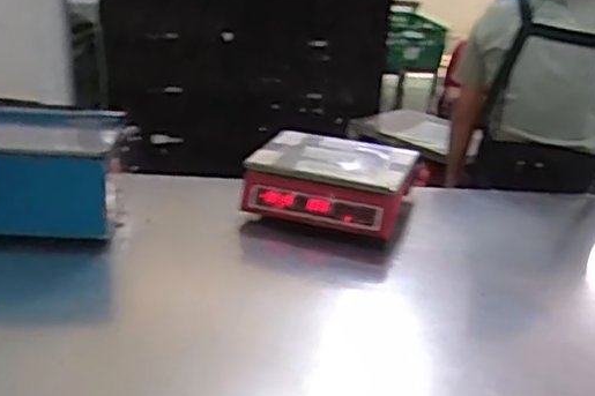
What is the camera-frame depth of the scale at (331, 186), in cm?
144.0
